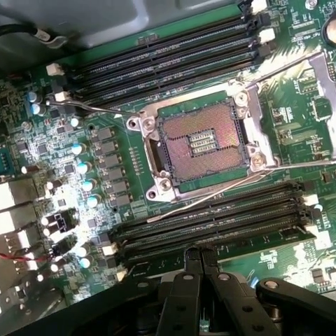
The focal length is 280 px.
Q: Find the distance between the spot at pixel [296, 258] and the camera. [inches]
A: Approximately 8.0in.
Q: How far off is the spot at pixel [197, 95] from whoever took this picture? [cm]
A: It's 20.3cm away.
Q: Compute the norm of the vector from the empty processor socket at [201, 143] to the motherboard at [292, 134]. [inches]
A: Roughly 2.6in.
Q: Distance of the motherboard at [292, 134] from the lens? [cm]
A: Estimated at 19.7cm.
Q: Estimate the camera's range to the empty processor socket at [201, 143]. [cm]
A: Looks like 20.5cm.
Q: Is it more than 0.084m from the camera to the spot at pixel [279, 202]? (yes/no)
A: Yes
